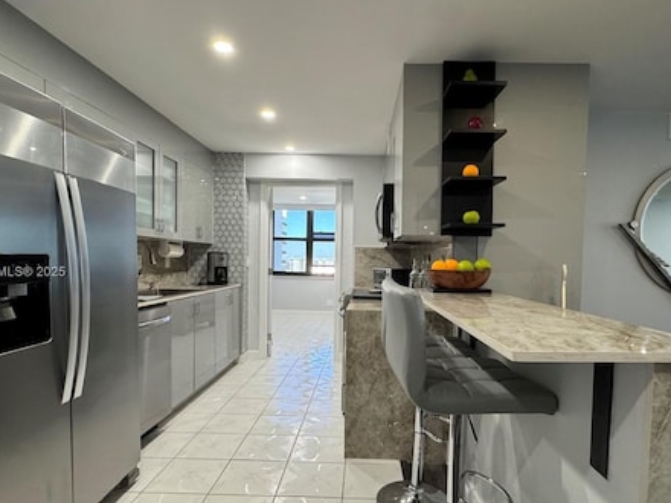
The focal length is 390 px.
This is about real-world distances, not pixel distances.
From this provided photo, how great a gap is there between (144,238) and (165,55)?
1.73 m

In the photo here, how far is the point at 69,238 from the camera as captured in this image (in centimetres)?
165

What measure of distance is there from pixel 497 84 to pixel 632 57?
0.88 m

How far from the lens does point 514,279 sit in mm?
2501

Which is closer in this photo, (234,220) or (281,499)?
(281,499)

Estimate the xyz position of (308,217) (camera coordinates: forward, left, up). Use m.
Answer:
(9.17, 0.58, 0.76)

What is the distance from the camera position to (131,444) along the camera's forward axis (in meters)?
2.12

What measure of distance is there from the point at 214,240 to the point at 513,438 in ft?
13.6

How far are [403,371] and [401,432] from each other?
4.89ft

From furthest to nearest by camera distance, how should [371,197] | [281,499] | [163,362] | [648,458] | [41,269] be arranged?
[371,197]
[163,362]
[281,499]
[41,269]
[648,458]

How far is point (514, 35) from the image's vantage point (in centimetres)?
219

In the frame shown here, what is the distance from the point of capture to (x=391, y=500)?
1.92m

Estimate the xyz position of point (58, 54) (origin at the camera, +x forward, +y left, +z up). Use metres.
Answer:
(2.45, 1.60, 1.14)

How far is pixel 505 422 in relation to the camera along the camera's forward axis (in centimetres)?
148

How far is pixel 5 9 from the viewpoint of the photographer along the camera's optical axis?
2107mm

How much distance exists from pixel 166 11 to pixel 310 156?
9.03 ft

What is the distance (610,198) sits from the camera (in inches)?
126

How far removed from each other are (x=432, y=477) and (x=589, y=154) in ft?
9.51

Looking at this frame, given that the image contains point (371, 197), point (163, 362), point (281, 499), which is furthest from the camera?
point (371, 197)

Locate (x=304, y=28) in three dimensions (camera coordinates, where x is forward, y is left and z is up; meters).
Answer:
(2.19, 0.16, 1.20)

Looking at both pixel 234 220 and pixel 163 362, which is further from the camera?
pixel 234 220

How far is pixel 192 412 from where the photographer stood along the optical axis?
320 centimetres

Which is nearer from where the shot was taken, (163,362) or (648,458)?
(648,458)
